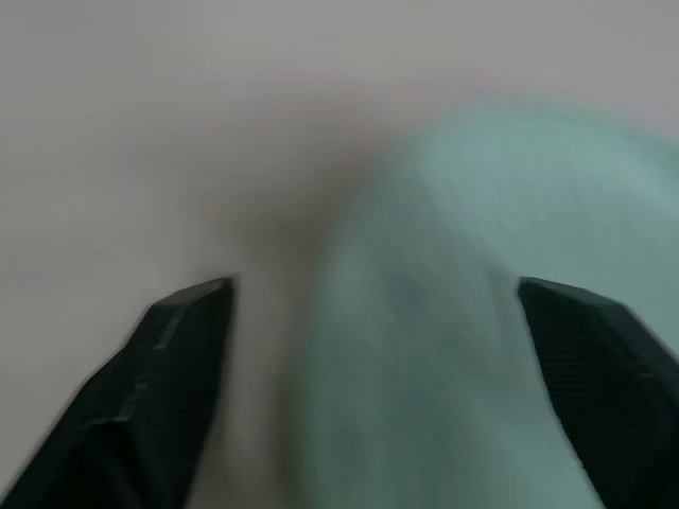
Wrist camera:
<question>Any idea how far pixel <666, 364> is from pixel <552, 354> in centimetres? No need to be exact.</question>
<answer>That's roughly 3 cm.</answer>
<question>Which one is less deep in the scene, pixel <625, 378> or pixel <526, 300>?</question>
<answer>The closer one is pixel <625, 378>.</answer>
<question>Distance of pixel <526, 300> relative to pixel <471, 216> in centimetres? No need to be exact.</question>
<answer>They're about 3 cm apart.</answer>
